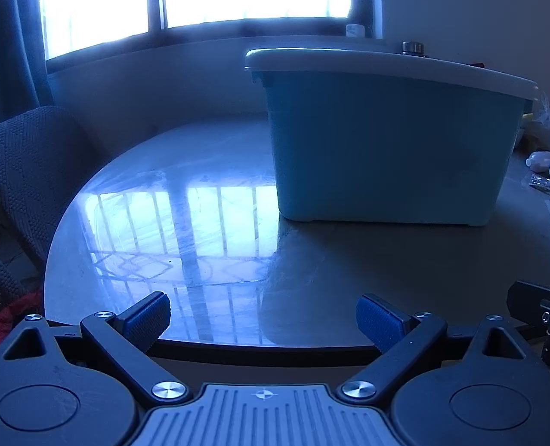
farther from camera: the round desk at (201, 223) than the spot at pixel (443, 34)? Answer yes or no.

No

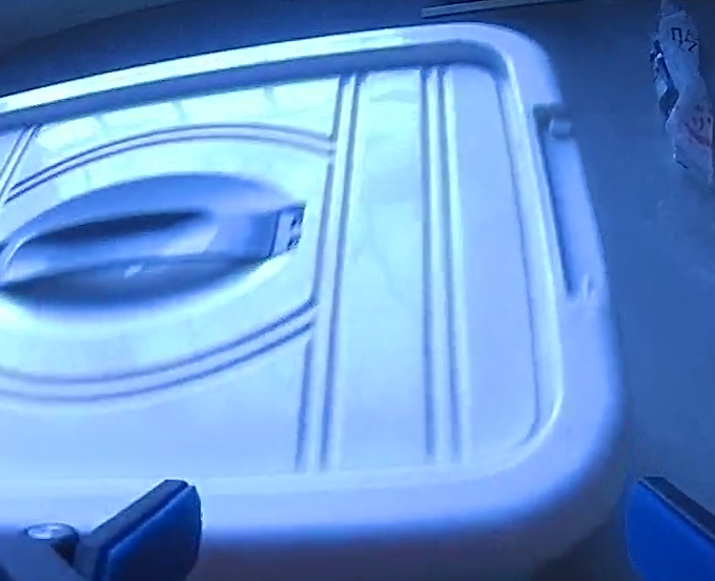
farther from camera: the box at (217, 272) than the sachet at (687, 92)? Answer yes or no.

No

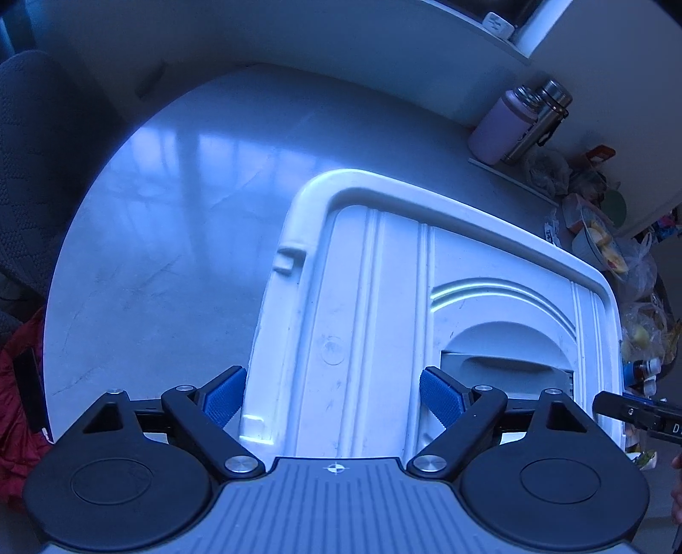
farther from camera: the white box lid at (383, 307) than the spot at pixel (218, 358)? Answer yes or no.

No

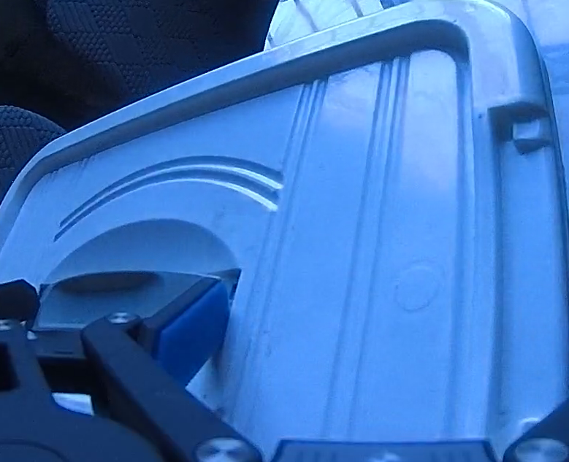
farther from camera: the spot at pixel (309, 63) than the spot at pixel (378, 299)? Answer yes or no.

Yes

